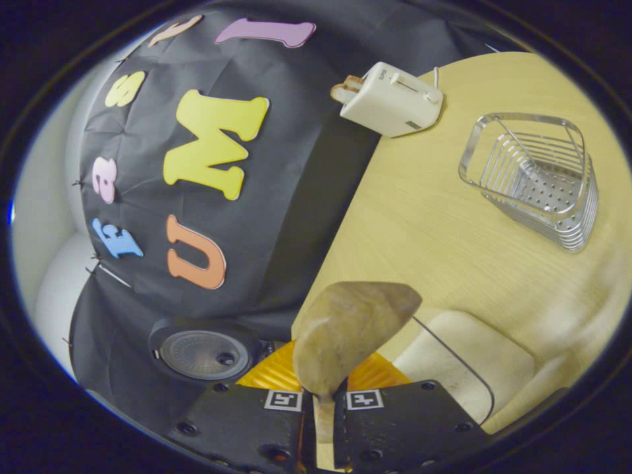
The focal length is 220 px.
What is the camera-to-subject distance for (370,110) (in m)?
0.36

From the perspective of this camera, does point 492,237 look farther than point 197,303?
No

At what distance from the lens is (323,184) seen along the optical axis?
0.65m

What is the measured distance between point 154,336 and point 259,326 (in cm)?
77.0

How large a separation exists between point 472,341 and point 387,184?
43.1 centimetres

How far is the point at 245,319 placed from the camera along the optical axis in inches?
38.23

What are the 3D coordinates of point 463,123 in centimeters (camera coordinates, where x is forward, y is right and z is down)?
(27.8, 26.6, -24.7)

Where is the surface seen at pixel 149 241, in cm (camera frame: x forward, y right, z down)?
(73.9, -72.1, 0.2)

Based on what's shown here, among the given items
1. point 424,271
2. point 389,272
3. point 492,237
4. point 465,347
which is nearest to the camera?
point 465,347

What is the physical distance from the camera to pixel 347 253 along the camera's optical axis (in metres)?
0.60

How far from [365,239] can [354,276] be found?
105mm

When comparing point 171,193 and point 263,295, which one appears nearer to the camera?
point 171,193

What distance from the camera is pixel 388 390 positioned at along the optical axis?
0.06m

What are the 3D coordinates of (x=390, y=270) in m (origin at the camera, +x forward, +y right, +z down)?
(0.393, 0.141, 0.069)

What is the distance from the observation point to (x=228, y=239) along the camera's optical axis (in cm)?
73.4

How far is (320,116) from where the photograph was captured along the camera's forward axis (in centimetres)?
52.5

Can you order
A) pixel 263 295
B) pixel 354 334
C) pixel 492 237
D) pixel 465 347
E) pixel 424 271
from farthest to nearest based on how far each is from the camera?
pixel 263 295 → pixel 424 271 → pixel 492 237 → pixel 465 347 → pixel 354 334

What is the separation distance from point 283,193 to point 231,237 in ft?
0.86

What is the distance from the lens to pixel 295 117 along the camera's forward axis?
1.711 ft

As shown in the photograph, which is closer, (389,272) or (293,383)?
(293,383)

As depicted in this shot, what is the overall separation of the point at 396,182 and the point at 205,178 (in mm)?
558

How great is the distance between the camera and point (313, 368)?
7.6 cm

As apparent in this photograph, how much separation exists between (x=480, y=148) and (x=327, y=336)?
14.47 inches
